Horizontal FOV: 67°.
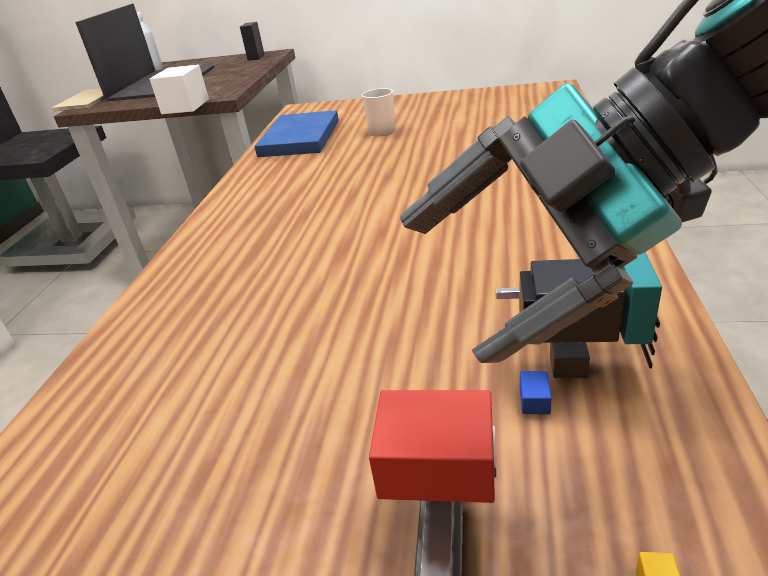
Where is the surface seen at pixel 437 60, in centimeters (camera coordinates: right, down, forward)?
(23.1, -98.1, 247.9)

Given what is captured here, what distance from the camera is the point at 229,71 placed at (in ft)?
7.26

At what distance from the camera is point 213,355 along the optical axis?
2.356 feet

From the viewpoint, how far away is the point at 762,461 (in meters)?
0.50

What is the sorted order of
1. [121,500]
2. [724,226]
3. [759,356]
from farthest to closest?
[724,226] > [759,356] > [121,500]

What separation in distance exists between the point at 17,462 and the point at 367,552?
39.7 cm

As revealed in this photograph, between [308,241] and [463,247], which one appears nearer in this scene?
[463,247]

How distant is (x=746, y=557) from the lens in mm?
434

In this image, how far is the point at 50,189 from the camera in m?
2.52

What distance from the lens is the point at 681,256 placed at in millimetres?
2078

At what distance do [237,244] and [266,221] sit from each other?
8.4cm

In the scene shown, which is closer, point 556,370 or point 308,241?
point 556,370

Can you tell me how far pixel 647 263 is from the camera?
1.793 feet

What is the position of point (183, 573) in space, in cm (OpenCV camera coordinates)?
(-16.7, 23.8, 47.8)

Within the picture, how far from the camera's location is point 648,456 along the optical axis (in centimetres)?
51.9

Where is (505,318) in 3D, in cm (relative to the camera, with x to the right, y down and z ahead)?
(15.0, 3.8, 70.9)

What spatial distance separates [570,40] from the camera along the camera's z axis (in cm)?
237.0

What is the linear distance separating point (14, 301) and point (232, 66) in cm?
132.8

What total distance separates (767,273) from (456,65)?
144.4cm

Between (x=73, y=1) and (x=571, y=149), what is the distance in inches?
115.05

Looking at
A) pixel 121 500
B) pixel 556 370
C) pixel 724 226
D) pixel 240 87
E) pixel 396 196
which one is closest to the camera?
pixel 121 500

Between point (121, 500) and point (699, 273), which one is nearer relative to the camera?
point (121, 500)

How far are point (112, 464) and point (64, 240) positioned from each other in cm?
243.7
